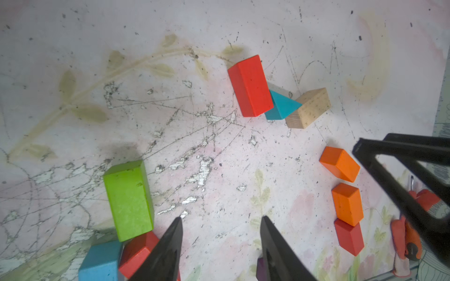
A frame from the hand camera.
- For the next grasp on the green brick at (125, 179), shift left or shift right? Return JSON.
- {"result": "left"}
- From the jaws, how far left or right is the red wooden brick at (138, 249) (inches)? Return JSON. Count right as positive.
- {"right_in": -3.2}
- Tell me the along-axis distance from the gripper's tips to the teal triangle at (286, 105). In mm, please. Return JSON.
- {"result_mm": 132}
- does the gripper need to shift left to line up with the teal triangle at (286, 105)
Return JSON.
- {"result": false}
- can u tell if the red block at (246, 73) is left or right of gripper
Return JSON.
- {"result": "right"}
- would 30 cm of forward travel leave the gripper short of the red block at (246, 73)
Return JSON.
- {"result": false}
